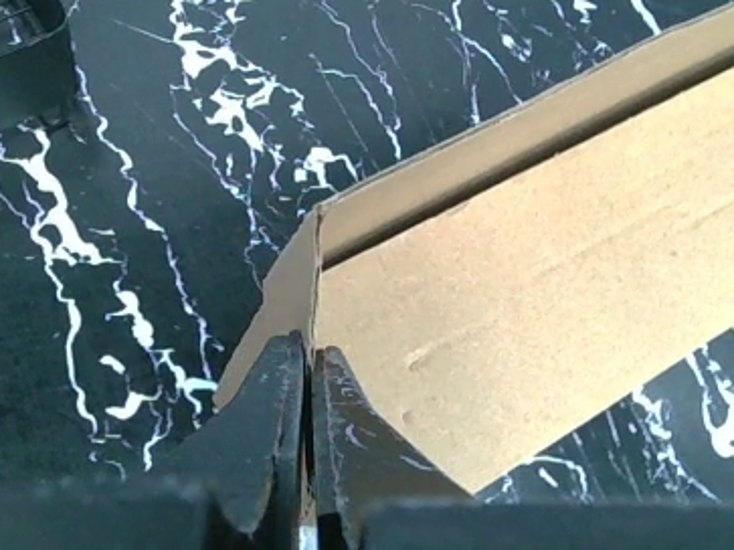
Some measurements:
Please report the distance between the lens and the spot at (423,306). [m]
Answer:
0.181 m
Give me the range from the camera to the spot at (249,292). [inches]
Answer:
14.7 in
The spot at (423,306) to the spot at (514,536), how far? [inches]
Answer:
5.6 in
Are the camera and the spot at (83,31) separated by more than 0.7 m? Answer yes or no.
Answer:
no
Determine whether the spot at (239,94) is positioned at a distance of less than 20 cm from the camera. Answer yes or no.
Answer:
no
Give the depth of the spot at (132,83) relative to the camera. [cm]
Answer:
39.0 cm
